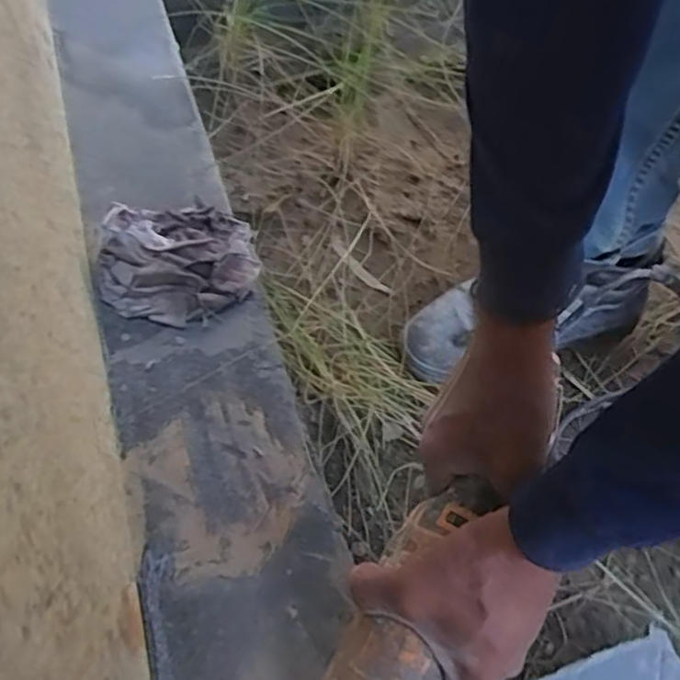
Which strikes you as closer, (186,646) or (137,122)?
(186,646)

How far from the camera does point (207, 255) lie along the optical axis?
0.656 metres

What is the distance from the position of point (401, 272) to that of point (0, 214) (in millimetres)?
457

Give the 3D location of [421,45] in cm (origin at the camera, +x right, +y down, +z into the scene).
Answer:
(11.7, -42.5, 98.5)

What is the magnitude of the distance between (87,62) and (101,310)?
0.365m

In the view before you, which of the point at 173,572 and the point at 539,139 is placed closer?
the point at 539,139

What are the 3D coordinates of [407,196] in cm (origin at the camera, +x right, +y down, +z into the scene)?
(8.7, -18.4, 87.5)

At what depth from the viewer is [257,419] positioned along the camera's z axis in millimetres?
575

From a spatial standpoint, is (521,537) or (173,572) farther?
(173,572)

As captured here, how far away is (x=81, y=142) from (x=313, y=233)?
0.278m

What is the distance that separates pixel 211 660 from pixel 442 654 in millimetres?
182

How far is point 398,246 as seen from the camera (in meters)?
0.798

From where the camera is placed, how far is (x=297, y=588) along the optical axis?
49.3cm

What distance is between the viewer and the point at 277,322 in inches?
29.02

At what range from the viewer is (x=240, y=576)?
1.637 ft

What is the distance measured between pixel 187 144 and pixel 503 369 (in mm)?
523

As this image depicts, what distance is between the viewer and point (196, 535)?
1.699 ft

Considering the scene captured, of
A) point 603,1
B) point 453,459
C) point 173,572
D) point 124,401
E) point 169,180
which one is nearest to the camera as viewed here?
point 603,1

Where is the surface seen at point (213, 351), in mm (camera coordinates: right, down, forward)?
(-114, 10, 614)

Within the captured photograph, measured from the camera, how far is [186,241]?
0.660 metres

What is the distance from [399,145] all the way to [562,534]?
701 millimetres

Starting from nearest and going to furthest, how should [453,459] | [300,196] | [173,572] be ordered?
[453,459] → [173,572] → [300,196]

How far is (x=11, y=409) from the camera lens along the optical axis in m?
0.338
